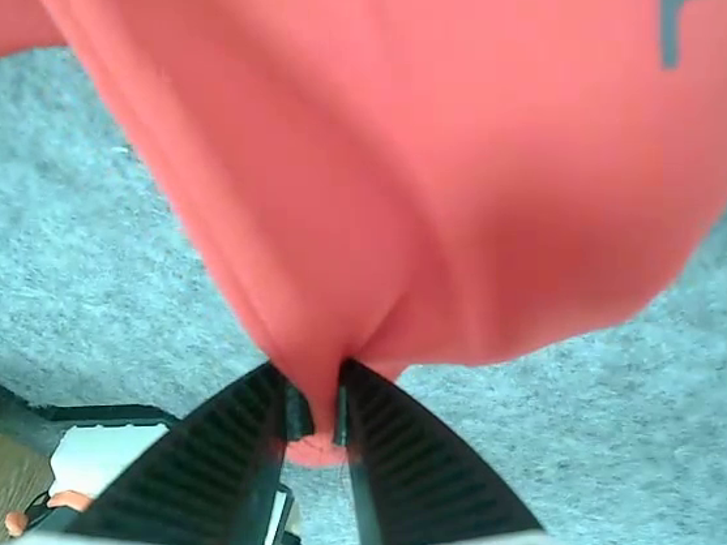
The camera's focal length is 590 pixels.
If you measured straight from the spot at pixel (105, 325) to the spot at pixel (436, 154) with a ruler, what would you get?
Looks like 13.6 centimeters.
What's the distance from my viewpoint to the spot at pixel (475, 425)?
It's 20.2 centimeters away.
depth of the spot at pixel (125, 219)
Maybe 16.5 centimeters.
